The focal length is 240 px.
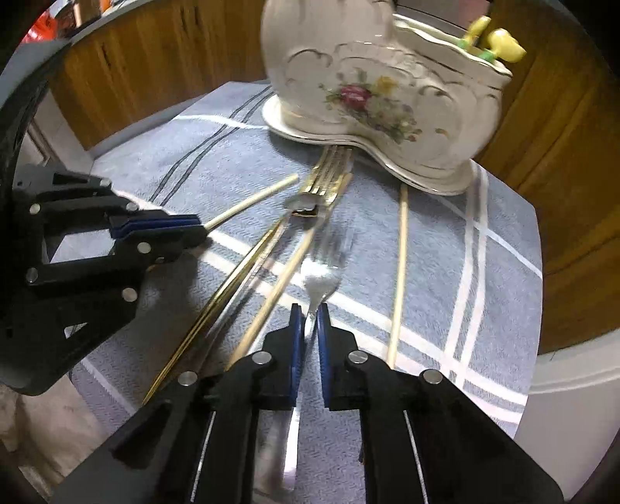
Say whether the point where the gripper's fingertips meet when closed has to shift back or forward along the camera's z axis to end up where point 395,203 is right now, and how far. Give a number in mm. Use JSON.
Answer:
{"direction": "forward", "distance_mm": 35}

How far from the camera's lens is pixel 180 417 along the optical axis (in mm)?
50

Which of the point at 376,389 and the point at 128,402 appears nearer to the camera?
the point at 376,389

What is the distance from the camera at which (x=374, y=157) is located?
0.16 m

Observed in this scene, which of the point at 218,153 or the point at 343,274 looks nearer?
the point at 343,274

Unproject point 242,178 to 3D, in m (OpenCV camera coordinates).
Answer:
(-0.049, -0.057, 0.170)

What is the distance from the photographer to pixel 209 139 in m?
0.19

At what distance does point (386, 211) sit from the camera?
16.1cm

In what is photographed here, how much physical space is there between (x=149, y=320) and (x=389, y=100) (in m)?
0.20

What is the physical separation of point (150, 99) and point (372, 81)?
1.30 metres

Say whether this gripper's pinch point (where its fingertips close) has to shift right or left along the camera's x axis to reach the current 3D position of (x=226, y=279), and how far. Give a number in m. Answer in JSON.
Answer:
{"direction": "left", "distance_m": 0.049}

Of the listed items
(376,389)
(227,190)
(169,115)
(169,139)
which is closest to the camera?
(376,389)

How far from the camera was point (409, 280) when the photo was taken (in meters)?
0.14

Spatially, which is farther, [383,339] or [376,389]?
[383,339]

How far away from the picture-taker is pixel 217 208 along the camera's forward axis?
0.16 metres

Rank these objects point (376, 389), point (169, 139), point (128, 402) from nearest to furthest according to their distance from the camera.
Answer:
point (376, 389), point (128, 402), point (169, 139)

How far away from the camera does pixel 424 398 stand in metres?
0.06

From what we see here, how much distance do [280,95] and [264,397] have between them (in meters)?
0.18

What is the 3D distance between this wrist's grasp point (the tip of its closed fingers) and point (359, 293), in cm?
3.3

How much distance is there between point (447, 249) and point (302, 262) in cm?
10.4

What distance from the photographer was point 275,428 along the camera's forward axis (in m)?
0.10

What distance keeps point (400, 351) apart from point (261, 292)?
8.7cm

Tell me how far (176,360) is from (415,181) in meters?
0.19

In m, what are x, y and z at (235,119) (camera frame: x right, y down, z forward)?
(-0.072, -0.134, 0.203)

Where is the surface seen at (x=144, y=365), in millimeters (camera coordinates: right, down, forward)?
(-99, 68, 108)

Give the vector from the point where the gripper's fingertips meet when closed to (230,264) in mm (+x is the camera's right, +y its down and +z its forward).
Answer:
(-48, -30, 11)

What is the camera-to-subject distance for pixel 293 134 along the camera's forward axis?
0.533 ft
